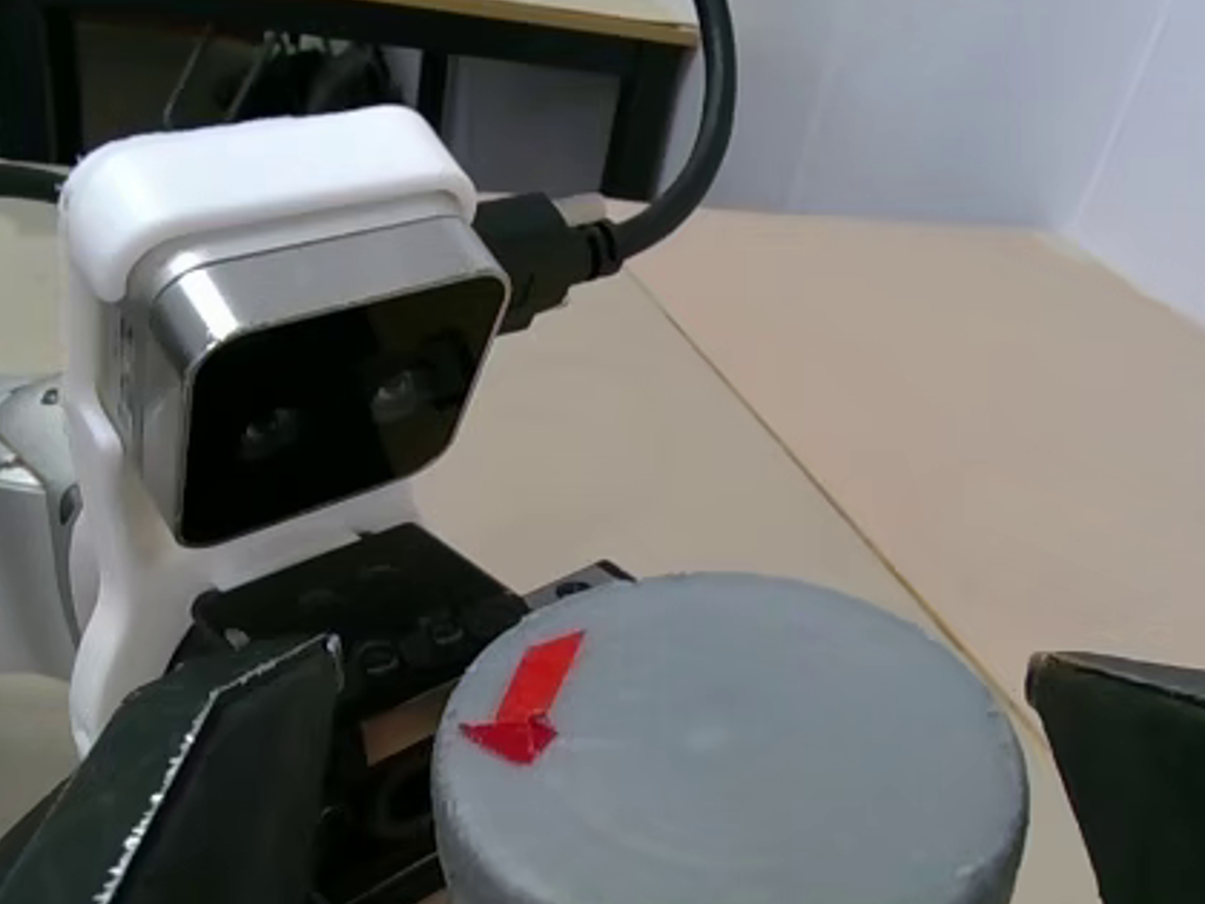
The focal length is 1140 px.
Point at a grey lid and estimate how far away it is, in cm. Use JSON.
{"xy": [755, 850], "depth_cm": 7.9}
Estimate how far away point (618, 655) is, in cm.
9.6
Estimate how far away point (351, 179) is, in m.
0.125
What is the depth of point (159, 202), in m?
0.114
